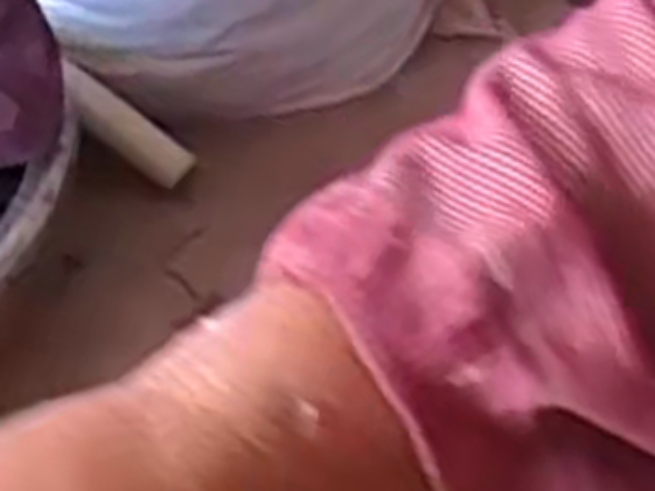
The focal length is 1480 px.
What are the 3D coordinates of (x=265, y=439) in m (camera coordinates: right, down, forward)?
(-0.009, 0.029, 0.223)

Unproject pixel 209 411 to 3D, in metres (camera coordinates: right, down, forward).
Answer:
(-0.017, 0.024, 0.221)

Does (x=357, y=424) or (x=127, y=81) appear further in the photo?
(x=127, y=81)

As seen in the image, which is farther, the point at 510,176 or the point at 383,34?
the point at 383,34

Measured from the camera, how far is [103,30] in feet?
3.48

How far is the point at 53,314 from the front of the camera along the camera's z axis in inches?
40.64

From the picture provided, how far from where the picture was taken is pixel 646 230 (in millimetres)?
255

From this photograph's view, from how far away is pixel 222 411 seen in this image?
8.73 inches

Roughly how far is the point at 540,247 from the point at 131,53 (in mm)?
870

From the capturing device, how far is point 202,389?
8.79 inches

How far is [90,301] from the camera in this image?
103.4 cm

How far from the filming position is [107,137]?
108.7 centimetres

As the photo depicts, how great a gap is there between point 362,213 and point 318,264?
0.01 meters

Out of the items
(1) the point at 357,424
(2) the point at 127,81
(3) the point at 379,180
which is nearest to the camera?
(1) the point at 357,424

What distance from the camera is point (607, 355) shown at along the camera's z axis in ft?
0.79

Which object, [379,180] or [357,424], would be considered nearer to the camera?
[357,424]

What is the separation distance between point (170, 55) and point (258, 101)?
0.08 meters

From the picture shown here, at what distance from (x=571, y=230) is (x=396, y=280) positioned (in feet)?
0.10

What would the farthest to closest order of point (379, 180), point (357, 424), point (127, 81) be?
point (127, 81) → point (379, 180) → point (357, 424)

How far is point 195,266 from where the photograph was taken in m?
1.02

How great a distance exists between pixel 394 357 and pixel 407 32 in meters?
0.95

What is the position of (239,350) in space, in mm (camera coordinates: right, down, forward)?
(-14, 16, 228)

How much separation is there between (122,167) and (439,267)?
87.0cm
